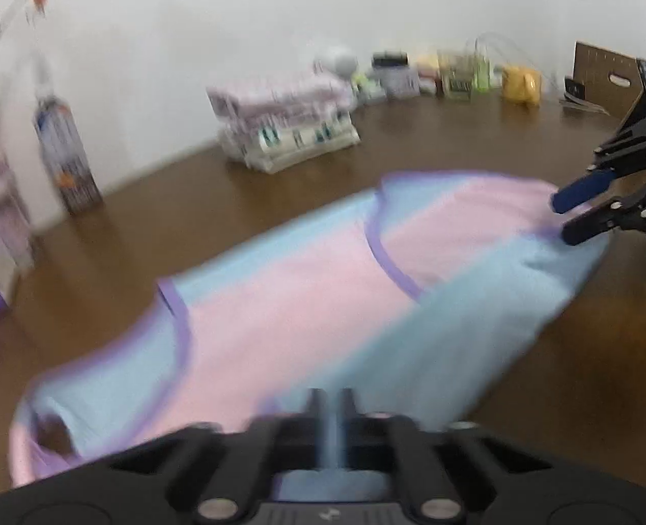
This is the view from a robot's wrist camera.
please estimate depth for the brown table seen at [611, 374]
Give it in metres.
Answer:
Around 0.18m
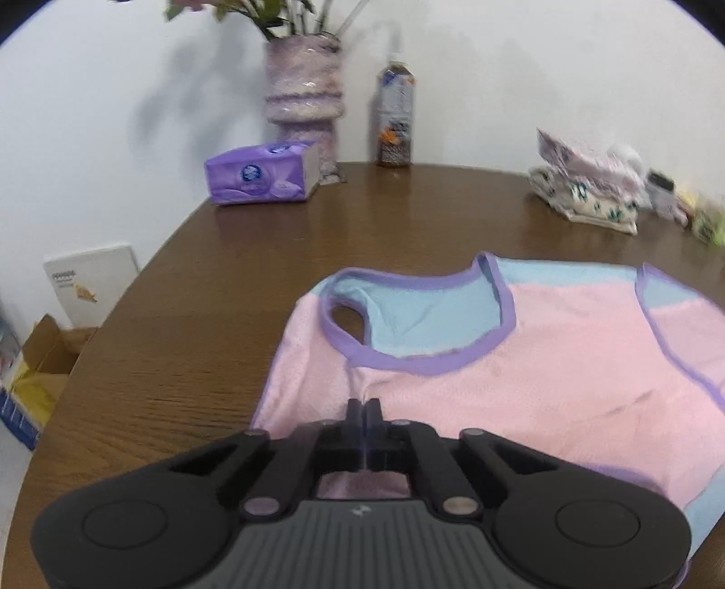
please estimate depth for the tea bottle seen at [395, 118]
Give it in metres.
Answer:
Around 0.48m
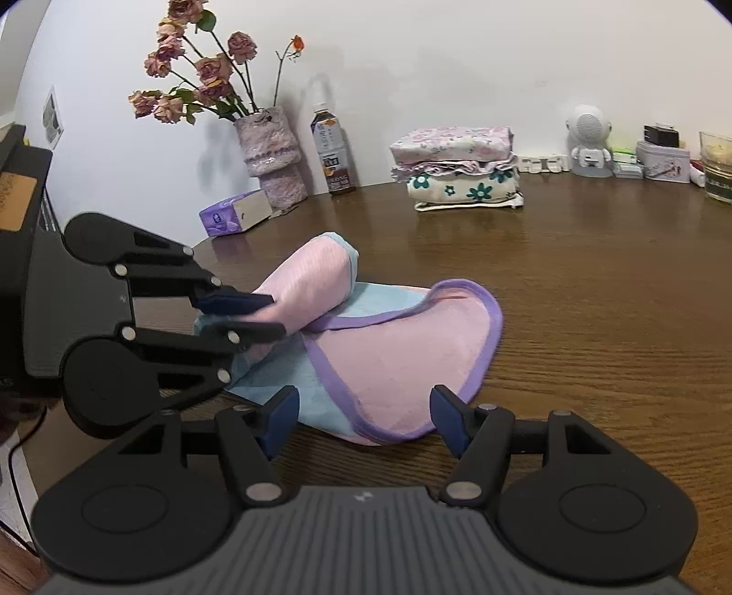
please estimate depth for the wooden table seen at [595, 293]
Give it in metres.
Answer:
Around 0.22m
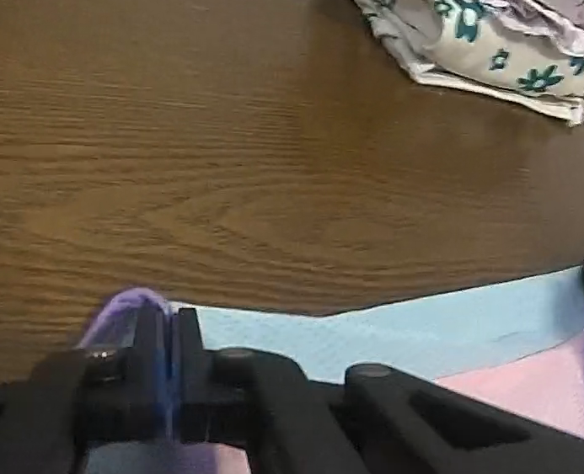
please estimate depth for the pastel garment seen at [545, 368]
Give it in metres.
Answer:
Around 0.22m
